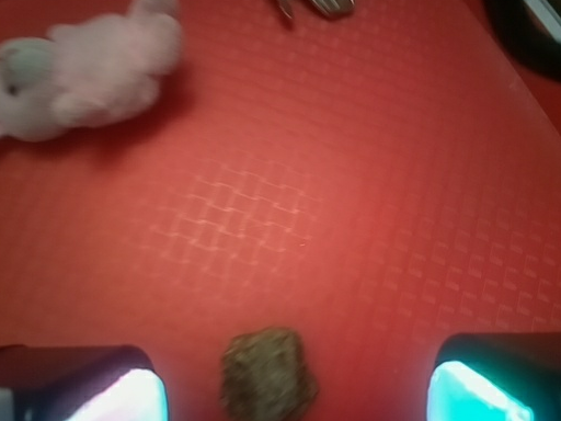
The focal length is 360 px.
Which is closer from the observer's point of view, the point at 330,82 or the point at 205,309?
the point at 205,309

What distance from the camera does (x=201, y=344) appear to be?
131 millimetres

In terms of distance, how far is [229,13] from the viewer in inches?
7.00

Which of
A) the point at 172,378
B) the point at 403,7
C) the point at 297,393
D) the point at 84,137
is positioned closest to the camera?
the point at 297,393

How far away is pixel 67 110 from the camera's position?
122 mm

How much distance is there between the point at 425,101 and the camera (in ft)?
0.556

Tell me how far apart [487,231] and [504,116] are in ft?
0.199

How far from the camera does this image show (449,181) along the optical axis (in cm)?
15.8

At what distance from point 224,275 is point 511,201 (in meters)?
0.130

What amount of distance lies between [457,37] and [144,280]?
189 mm

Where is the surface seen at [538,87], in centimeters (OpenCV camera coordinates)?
(12.9, -6.2, 17.3)

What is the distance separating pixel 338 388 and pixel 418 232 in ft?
0.231

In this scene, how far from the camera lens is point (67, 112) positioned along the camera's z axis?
12.2 cm

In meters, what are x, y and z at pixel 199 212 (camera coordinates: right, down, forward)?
(-0.033, 0.001, 0.147)

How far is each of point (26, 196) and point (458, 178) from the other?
184 mm

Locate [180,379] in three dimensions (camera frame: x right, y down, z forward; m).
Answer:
(-0.037, 0.062, 0.127)

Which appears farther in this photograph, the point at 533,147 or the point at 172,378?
the point at 533,147

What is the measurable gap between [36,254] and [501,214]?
195 mm

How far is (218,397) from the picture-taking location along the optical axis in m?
0.126

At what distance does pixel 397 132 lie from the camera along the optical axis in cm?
16.4

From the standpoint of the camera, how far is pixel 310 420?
12.6cm

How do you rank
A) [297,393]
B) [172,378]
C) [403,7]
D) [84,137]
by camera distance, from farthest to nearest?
[403,7] → [84,137] → [172,378] → [297,393]
